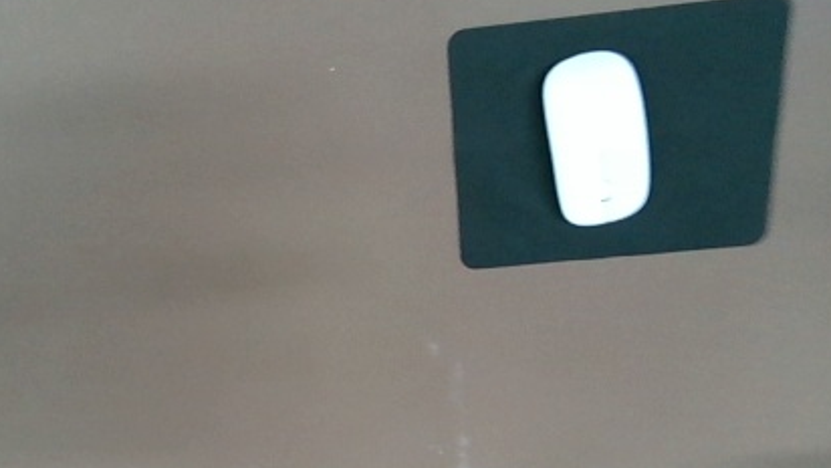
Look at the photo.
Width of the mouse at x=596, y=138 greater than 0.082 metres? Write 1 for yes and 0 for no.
0
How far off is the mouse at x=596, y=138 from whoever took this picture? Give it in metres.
0.50 metres.
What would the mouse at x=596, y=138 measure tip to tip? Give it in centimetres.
11 centimetres.
